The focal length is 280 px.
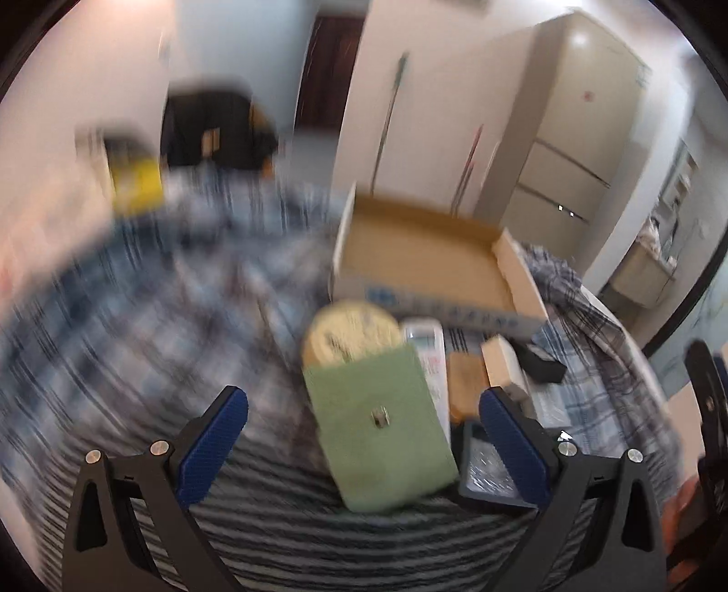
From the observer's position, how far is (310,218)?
0.361 metres

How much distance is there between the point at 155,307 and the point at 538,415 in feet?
1.173

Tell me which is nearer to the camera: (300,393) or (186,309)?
(300,393)

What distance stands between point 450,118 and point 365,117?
0.495 metres

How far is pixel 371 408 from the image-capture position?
147 millimetres

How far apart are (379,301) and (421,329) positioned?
1.80 inches

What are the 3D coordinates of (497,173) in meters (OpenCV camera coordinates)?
(0.756, -0.754, 1.319)

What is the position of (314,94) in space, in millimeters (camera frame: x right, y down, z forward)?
(-723, -3138, 3213)

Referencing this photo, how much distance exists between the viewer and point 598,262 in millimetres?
1275

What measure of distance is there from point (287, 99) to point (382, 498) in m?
4.279

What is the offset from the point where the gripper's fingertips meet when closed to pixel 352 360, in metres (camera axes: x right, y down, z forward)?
(-0.006, -0.005, 0.025)

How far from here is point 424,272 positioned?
32.3 centimetres

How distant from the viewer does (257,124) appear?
3.660ft

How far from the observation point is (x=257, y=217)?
318 millimetres

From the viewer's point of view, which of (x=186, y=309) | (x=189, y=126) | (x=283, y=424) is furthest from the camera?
(x=189, y=126)

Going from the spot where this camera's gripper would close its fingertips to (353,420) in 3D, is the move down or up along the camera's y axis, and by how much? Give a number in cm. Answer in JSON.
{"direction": "down", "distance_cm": 2.6}

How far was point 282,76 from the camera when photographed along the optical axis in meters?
2.521

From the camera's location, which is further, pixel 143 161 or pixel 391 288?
pixel 143 161

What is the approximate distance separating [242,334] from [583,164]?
4.924ft

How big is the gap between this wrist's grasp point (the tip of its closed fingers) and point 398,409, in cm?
3.5

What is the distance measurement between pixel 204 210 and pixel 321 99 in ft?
13.885

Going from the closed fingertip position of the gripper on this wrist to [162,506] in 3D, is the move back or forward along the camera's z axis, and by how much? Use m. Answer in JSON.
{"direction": "back", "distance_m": 0.091}

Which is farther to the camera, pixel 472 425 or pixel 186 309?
pixel 186 309

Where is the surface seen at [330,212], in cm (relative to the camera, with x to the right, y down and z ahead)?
(-4.8, -13.5, 38.1)

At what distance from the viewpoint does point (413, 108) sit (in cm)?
128.4

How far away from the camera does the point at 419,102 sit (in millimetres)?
1251

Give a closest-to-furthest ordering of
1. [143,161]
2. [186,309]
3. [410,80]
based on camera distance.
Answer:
[186,309], [143,161], [410,80]
